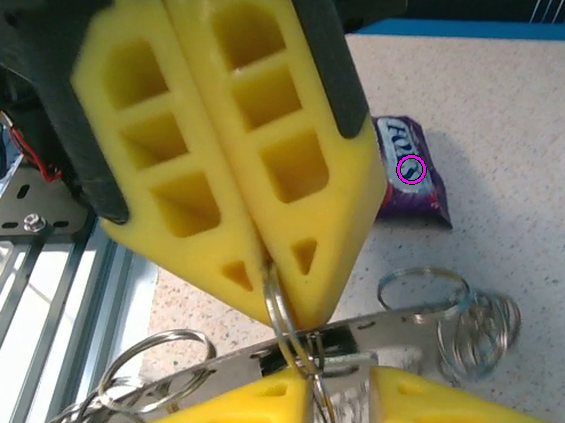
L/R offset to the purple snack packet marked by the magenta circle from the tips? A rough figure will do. Roughly 6cm right.
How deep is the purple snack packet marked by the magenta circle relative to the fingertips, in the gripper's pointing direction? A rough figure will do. Something like 28cm.
